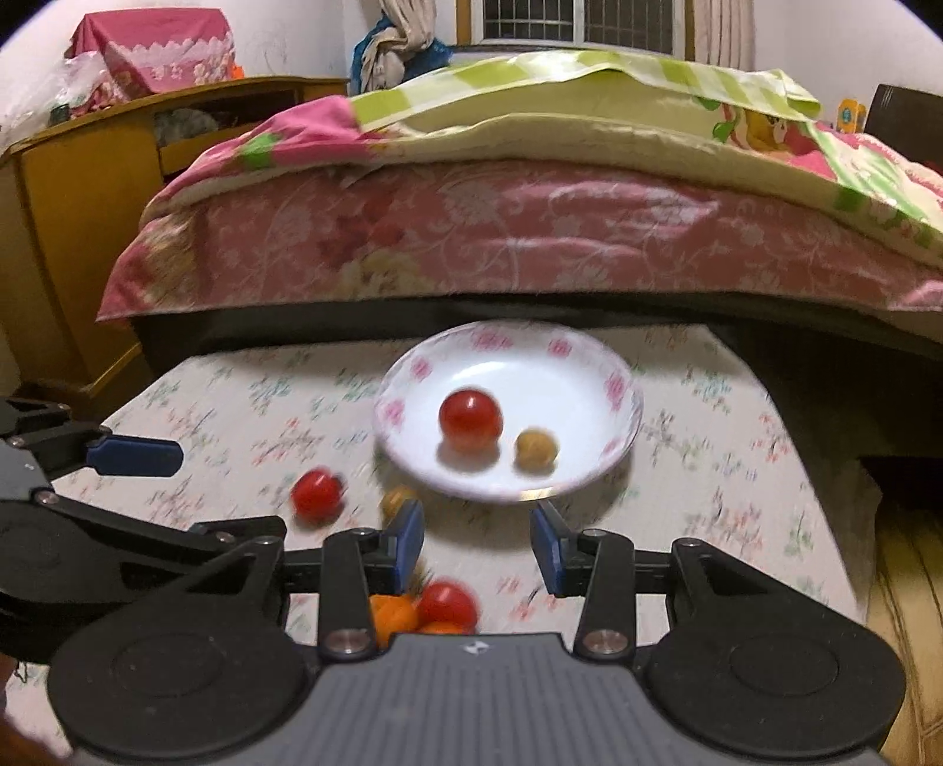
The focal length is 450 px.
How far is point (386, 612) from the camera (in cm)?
19.6
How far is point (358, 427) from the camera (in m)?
0.34
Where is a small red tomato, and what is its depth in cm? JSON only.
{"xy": [443, 602], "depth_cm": 20.0}
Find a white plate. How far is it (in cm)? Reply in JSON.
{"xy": [551, 379], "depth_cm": 34.6}
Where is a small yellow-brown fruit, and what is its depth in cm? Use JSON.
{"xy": [535, 448], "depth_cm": 27.3}
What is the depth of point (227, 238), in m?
0.38
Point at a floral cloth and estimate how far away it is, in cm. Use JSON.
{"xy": [712, 466], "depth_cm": 27.6}
